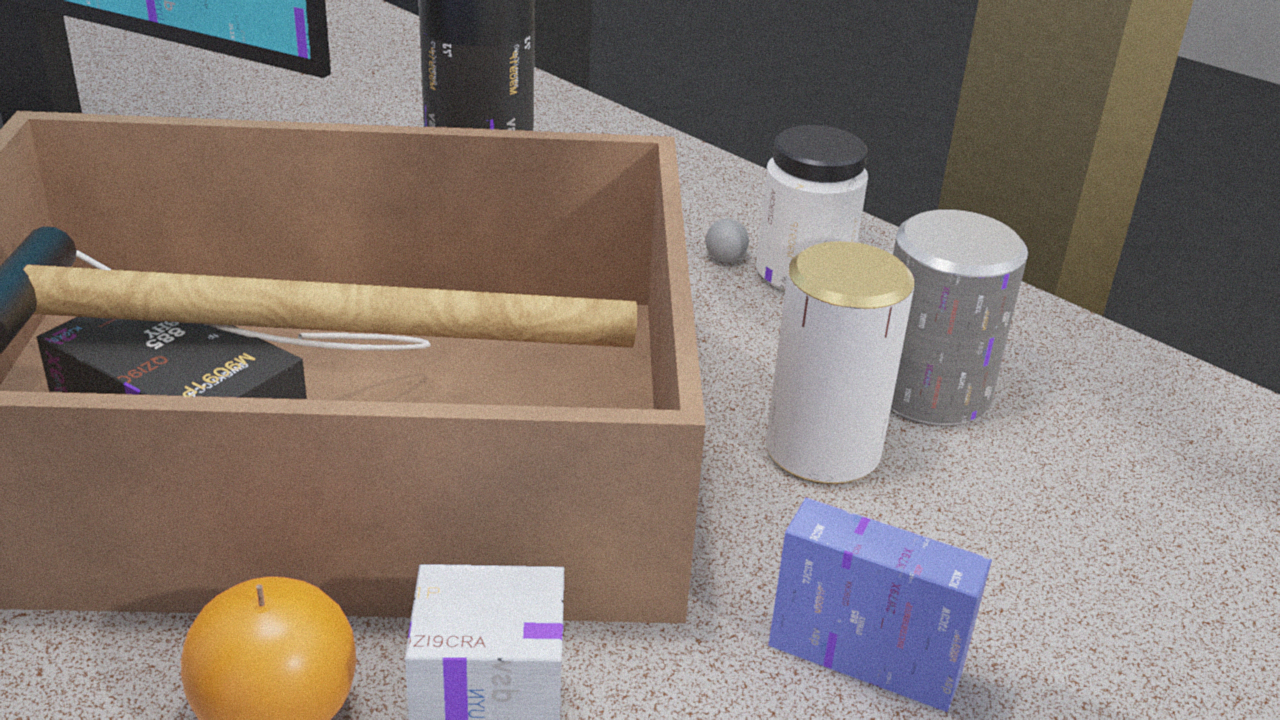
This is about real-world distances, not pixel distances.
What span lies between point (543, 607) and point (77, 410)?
21.6 centimetres

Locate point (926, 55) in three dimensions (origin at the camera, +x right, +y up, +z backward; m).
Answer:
(0.674, 0.717, -3.154)

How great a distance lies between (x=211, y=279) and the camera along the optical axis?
679 mm

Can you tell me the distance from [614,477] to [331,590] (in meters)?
0.150

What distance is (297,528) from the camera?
0.611 meters

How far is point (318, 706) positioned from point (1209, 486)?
50.8 centimetres

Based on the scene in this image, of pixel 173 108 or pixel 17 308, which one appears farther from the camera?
pixel 173 108

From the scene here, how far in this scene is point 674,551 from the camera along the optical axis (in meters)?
0.624

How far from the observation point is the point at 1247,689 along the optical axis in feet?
2.080

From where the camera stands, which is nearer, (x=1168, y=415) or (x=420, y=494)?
(x=420, y=494)

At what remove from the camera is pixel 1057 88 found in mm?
1799

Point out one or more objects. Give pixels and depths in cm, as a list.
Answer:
- hammer (291, 303): 67.8 cm
- jar (810, 195): 86.7 cm

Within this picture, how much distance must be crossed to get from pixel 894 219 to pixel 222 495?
6.514 feet

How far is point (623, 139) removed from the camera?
32.49 inches

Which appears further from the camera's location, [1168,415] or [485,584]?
[1168,415]

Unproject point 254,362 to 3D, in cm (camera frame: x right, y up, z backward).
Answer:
(-19.5, -0.1, -67.7)

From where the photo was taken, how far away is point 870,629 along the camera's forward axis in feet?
1.991

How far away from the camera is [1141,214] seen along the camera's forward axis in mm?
2518
